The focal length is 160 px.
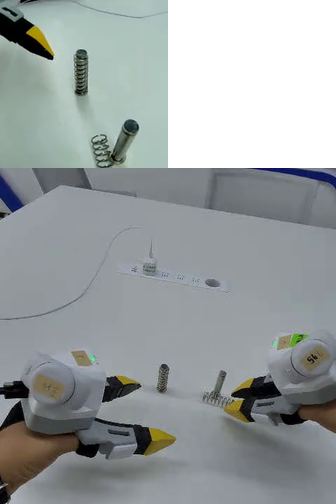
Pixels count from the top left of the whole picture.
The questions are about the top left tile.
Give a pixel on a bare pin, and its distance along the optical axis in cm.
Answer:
(123, 139), 10.6 cm

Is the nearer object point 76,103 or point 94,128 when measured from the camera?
point 94,128

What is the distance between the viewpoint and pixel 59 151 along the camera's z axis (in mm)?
145

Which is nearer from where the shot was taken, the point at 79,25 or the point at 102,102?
the point at 102,102

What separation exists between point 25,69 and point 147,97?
178 mm

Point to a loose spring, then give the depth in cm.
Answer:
(102, 160), 13.7 cm

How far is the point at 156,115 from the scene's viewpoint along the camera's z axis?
176 millimetres

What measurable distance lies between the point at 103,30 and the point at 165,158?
10.86 inches

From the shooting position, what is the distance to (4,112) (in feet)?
0.584

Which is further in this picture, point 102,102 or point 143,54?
point 143,54

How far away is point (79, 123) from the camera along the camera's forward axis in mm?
169

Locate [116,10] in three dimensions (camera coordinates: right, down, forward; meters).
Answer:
(0.091, -0.220, 0.440)

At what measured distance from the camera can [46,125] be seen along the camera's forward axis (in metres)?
0.167

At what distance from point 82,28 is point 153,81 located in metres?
0.192

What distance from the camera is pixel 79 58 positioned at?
0.532 ft

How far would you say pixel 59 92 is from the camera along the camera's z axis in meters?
0.202

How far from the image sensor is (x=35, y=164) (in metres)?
0.135

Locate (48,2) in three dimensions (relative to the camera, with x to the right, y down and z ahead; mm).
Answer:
(-125, -278, 499)
